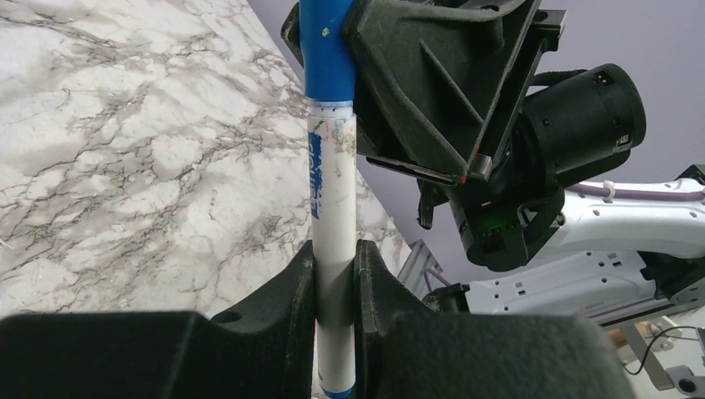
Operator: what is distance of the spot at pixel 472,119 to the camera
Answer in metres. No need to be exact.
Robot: 0.14 metres
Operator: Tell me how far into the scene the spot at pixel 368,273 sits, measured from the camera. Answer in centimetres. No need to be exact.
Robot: 10 centimetres
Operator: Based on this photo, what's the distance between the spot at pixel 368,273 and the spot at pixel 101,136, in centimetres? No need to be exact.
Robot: 36 centimetres
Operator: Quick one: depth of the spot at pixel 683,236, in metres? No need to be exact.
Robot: 0.31 metres
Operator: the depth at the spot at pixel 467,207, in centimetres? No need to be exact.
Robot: 27 centimetres
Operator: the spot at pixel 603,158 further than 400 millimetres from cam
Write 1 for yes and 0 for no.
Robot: 0
